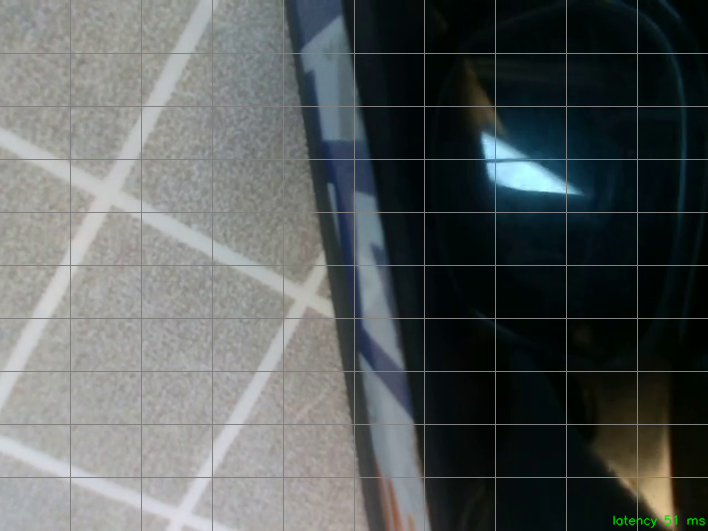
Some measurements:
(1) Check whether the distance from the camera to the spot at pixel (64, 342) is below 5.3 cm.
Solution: No
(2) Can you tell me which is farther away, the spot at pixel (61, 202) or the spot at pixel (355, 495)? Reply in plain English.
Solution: Ranking the spot at pixel (61, 202) and the spot at pixel (355, 495) by depth, the farther comes out as the spot at pixel (355, 495).
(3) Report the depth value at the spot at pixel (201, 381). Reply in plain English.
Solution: Relative to the camera, the spot at pixel (201, 381) sits at a depth of 12.2 cm.
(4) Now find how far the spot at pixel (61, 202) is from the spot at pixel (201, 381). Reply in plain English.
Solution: Measured in 3D, the distance from the spot at pixel (201, 381) to the spot at pixel (61, 202) is 3.9 cm.
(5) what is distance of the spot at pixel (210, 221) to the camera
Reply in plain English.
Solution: The camera is separated from the spot at pixel (210, 221) by 11.6 cm.
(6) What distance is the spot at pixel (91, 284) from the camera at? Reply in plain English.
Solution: The depth at the spot at pixel (91, 284) is 11.4 cm.
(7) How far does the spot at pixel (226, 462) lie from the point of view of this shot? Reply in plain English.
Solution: The z-distance from the camera to the spot at pixel (226, 462) is 12.6 cm.
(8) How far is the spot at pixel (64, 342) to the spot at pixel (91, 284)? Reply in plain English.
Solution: The spot at pixel (91, 284) lies at a distance from the spot at pixel (64, 342) of about 1.1 cm.
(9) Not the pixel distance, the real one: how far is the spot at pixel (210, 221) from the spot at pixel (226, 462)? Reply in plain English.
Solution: Measured point to point, the spot at pixel (210, 221) and the spot at pixel (226, 462) are 4.6 cm apart.
